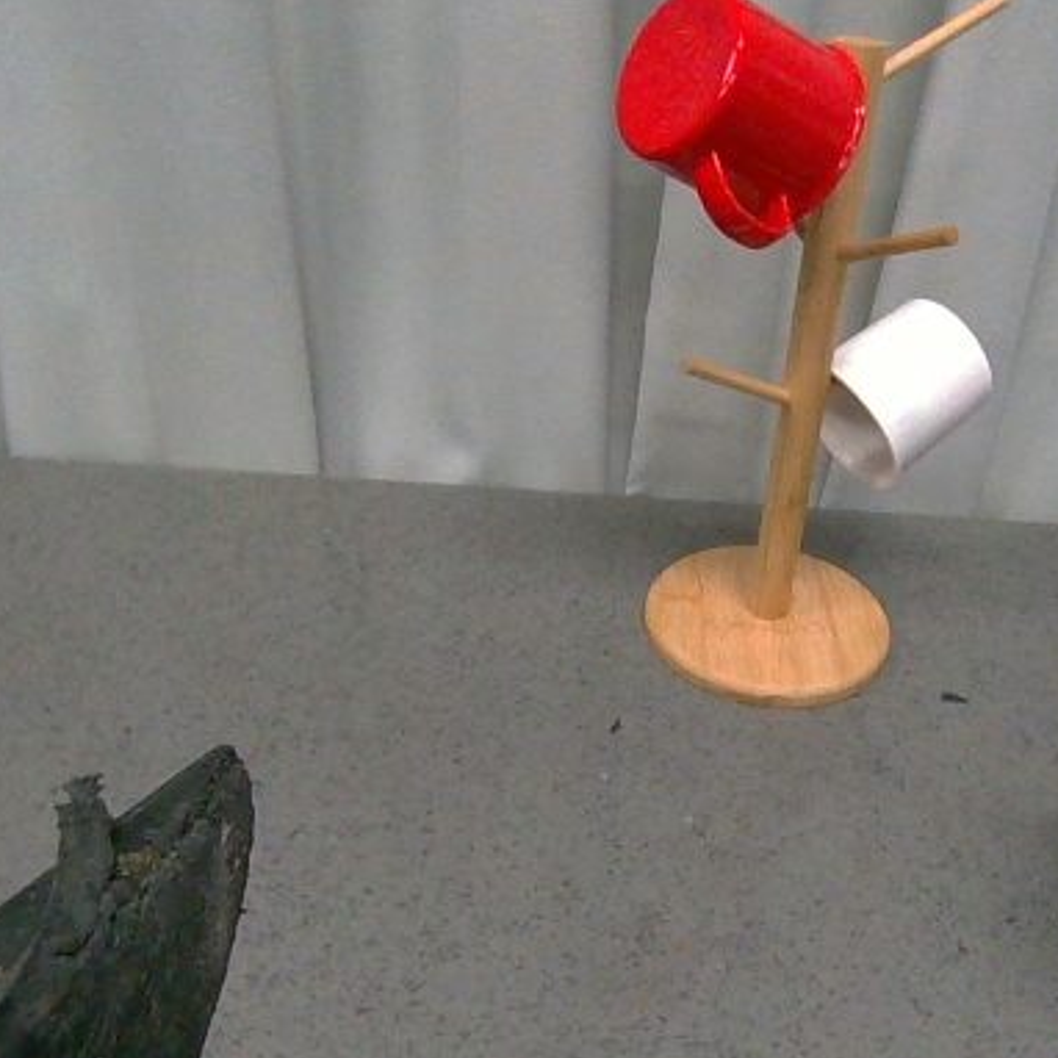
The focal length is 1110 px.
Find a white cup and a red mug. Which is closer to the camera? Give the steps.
White cup: pixel (909, 378), depth ≈ 51.0 cm
Red mug: pixel (743, 106), depth ≈ 39.0 cm
Compare the depths: 39.0 < 51.0
Closer: red mug
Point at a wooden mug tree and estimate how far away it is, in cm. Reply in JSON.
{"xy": [760, 624], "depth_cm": 58.3}
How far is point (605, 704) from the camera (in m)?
0.54
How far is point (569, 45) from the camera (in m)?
0.57
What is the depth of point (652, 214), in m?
0.63
